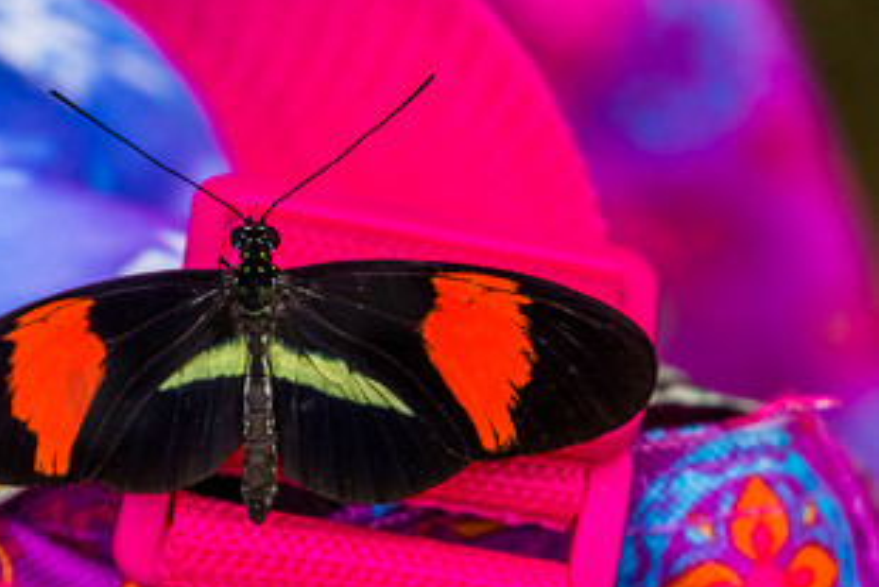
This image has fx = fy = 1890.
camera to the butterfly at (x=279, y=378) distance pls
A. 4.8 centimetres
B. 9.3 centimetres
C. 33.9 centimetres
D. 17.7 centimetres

D.

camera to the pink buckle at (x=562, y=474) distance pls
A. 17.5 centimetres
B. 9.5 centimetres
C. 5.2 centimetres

A.

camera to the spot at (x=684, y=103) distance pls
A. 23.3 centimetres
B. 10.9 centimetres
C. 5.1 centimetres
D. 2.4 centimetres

A.

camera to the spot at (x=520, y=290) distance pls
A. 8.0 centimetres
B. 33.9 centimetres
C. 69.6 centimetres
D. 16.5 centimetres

D.

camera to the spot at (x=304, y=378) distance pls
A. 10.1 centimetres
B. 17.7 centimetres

B.

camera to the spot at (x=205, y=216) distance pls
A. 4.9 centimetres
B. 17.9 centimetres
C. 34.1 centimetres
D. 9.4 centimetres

B.

